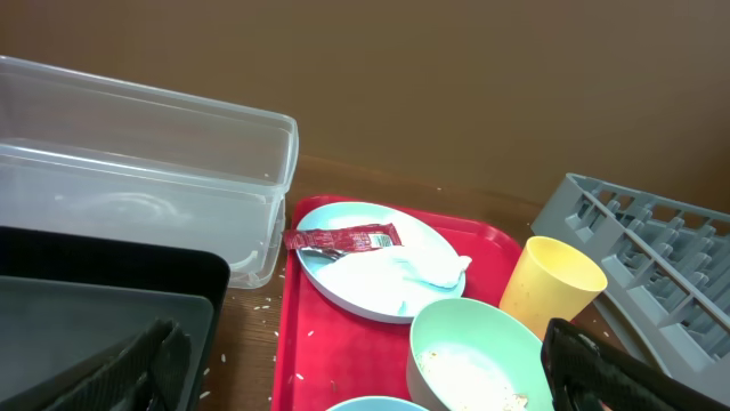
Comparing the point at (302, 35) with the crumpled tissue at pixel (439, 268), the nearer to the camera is the crumpled tissue at pixel (439, 268).
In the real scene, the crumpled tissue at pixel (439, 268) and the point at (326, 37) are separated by 0.360 m, point to point.
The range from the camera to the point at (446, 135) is 0.611 m.
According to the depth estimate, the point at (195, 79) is 0.544 m from the camera.
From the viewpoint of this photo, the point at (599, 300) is 0.442 m away.
